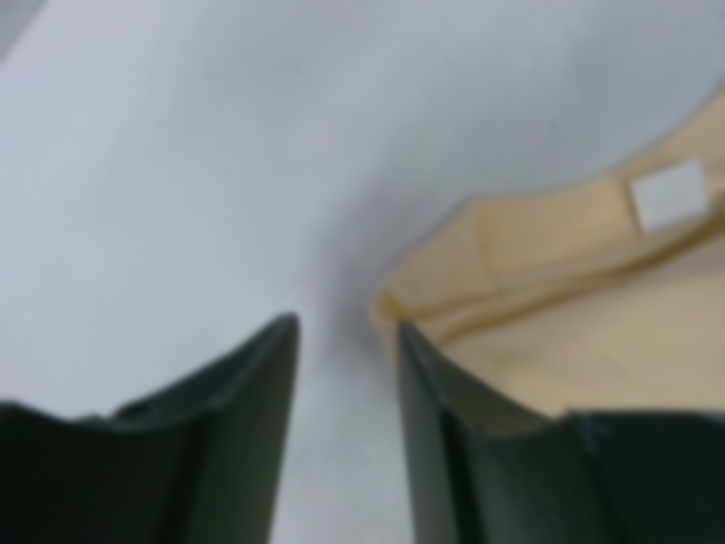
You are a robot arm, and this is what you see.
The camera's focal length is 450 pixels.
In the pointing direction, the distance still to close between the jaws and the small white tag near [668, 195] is 6 centimeters.
